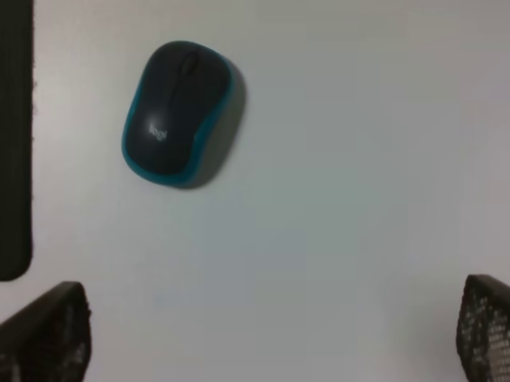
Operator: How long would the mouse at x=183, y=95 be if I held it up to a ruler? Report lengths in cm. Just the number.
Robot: 9.7
